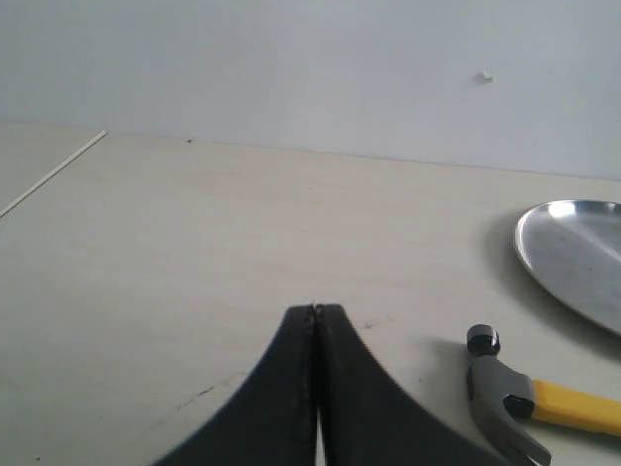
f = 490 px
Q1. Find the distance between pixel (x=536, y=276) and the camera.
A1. Pixel (x=536, y=276) has a depth from the camera of 45.1 centimetres.

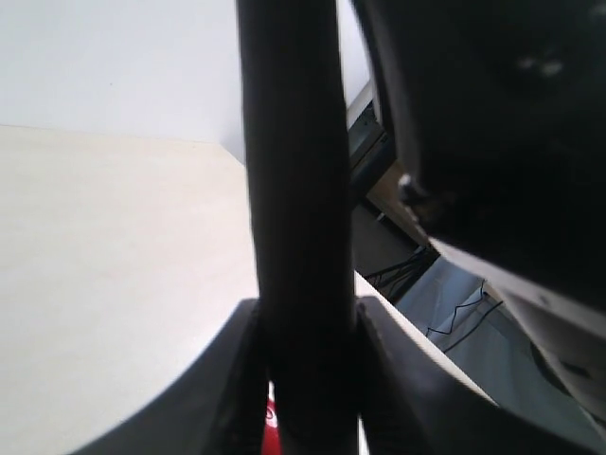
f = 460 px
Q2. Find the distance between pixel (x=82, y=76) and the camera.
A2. Pixel (x=82, y=76) has a depth from the camera of 56.7 centimetres.

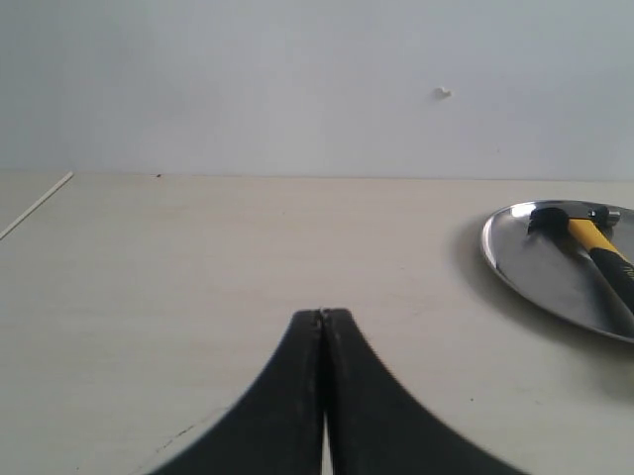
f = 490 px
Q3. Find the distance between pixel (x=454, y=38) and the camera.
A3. Pixel (x=454, y=38) has a depth from the camera of 59.7 centimetres.

